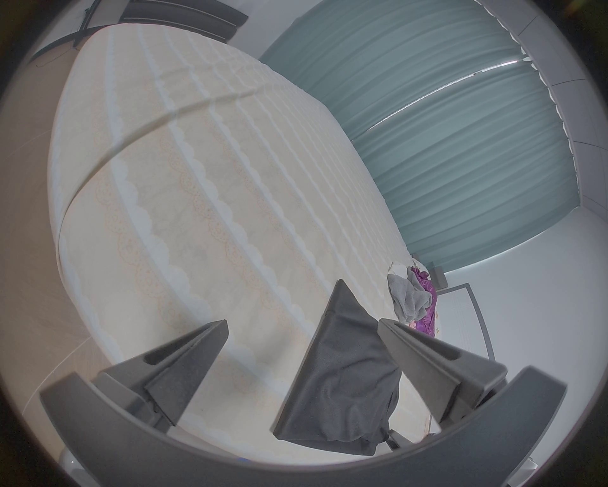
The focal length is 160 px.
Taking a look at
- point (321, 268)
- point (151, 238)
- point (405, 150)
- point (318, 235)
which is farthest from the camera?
point (405, 150)

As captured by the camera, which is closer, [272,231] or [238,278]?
[238,278]

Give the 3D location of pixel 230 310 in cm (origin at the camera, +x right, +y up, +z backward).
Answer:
(-6.4, -5.9, -13.0)

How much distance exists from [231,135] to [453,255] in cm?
206.5

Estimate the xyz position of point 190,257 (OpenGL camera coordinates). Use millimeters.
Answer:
(-95, -12, -121)

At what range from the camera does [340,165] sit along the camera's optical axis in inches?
22.19

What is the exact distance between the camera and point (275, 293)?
0.568ft

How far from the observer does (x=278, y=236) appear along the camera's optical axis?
20.8cm

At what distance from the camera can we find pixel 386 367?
26.9cm

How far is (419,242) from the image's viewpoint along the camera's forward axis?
1.493 meters

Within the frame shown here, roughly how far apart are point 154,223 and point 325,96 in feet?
6.050

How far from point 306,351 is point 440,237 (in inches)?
72.09

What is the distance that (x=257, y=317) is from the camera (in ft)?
0.480

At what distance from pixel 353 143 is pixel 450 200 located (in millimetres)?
1055

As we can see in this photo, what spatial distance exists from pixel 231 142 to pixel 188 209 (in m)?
0.132

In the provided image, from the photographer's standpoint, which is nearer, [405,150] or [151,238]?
[151,238]

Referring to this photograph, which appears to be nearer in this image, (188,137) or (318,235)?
(188,137)

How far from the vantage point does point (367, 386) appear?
205 millimetres

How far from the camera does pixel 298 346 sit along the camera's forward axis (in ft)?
0.546

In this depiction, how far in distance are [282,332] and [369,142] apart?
165.5 cm

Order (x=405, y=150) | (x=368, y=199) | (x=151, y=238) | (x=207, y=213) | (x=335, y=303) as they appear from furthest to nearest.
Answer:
1. (x=405, y=150)
2. (x=368, y=199)
3. (x=335, y=303)
4. (x=207, y=213)
5. (x=151, y=238)

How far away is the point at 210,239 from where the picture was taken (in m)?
0.140

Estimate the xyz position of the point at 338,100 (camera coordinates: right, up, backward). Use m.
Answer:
(0.327, 1.348, -1.226)
